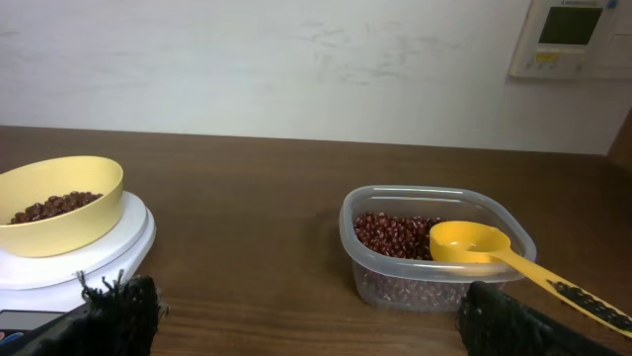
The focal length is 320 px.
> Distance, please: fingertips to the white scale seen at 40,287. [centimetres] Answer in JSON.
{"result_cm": 29.0}
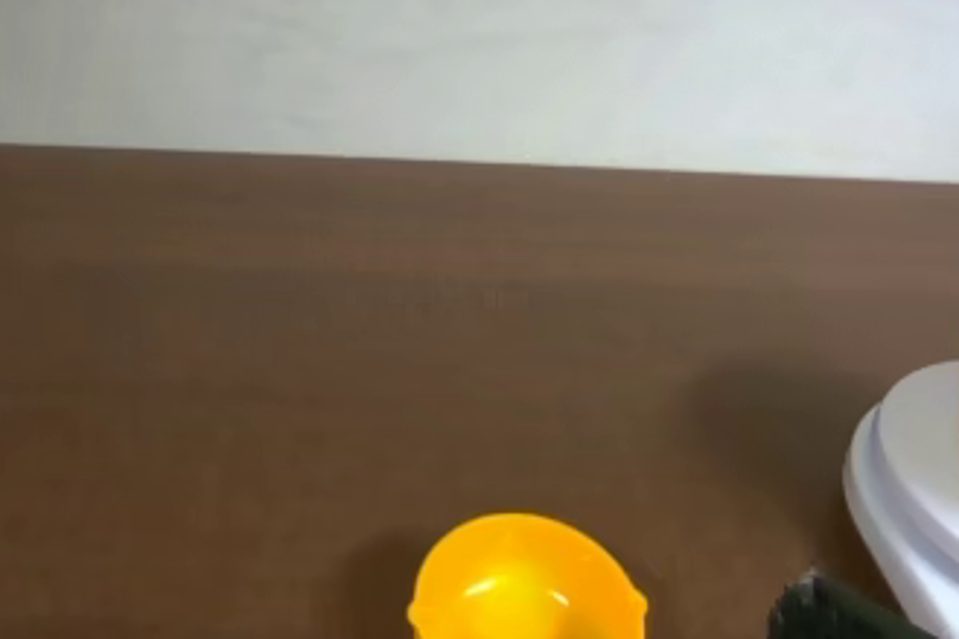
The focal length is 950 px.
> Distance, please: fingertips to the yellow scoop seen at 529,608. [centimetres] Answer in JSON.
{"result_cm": 21.7}
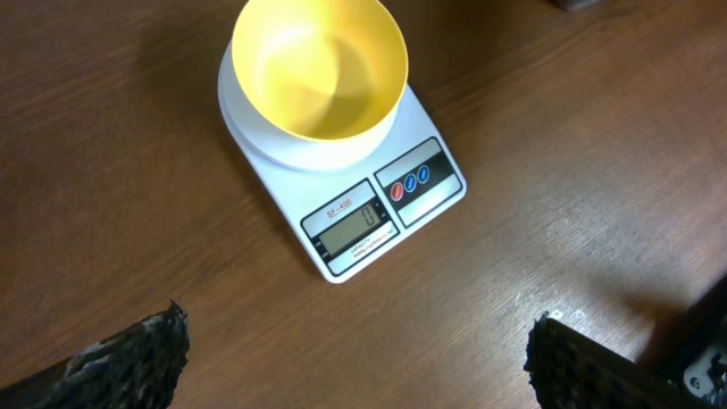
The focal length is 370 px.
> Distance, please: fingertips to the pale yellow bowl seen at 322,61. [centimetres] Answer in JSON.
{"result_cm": 24.9}
